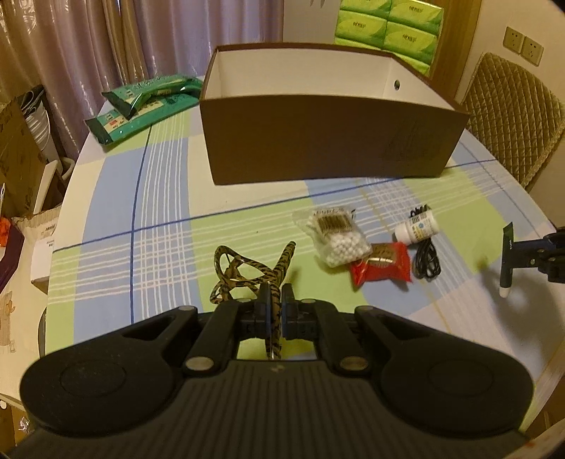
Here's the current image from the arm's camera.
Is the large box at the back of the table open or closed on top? It is open on top.
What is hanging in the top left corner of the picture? A curtain
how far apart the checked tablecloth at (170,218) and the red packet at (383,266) 234 mm
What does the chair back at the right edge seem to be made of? Woven wicker or rattan
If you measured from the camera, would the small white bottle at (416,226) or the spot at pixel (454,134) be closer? The small white bottle at (416,226)
